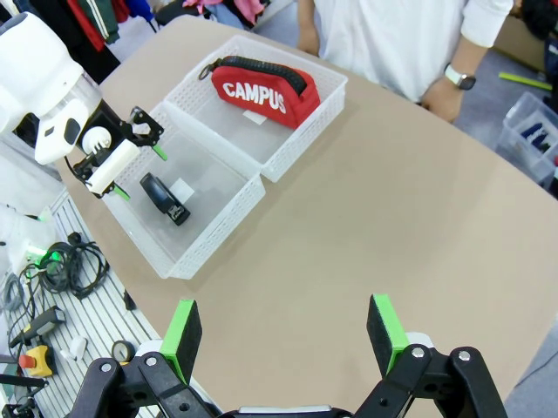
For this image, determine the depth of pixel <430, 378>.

Pixel <430, 378> sits about 8.3 centimeters away.

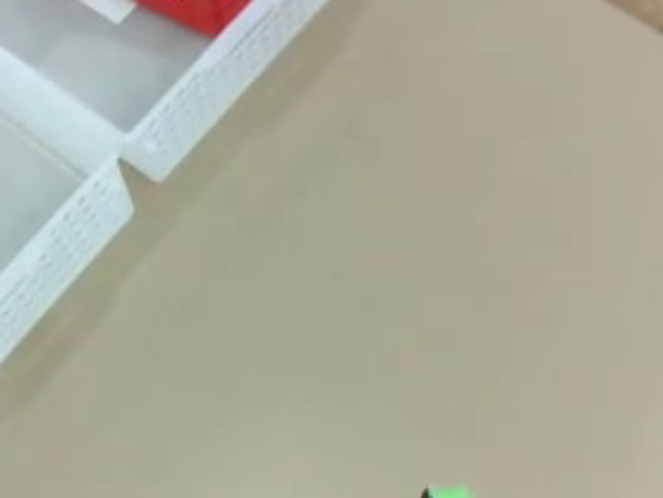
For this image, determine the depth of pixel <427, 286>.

Pixel <427, 286> sits about 48.0 centimeters away.

